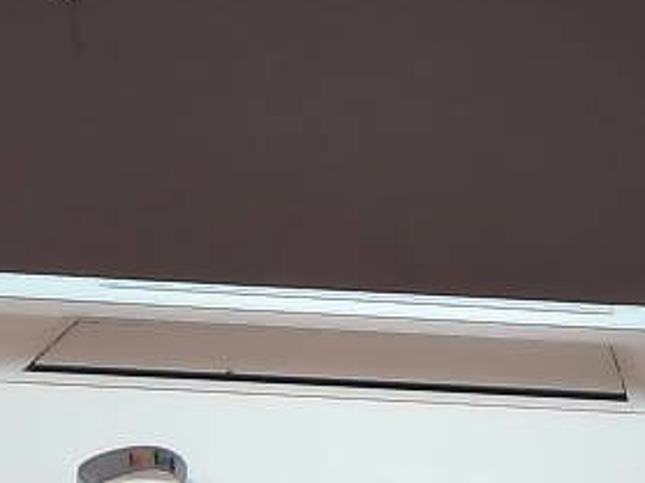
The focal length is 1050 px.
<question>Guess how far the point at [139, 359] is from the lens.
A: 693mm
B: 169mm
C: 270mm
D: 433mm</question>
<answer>A</answer>
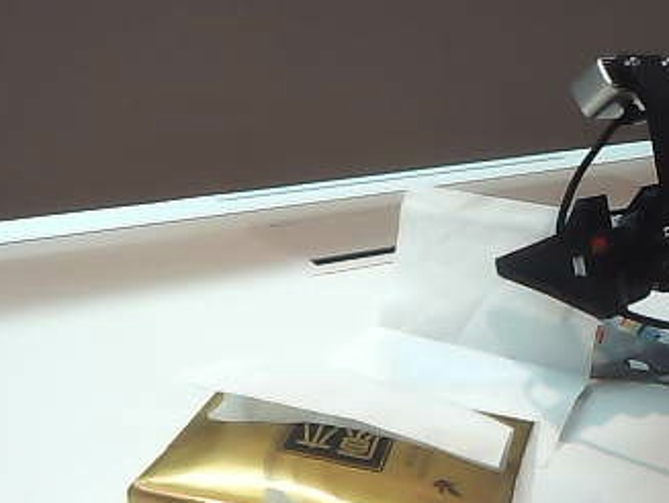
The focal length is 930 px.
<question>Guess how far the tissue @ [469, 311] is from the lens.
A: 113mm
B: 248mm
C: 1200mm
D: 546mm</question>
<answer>D</answer>
